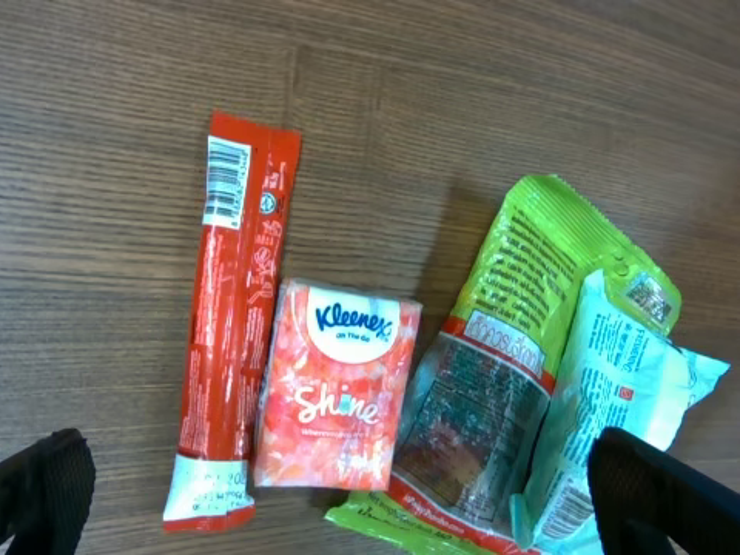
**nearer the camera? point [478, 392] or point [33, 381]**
point [33, 381]

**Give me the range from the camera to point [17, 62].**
0.157 metres

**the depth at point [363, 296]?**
0.184 metres

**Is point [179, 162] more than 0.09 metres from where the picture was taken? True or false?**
true

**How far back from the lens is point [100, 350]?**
0.173 metres

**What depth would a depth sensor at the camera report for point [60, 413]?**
0.169 metres

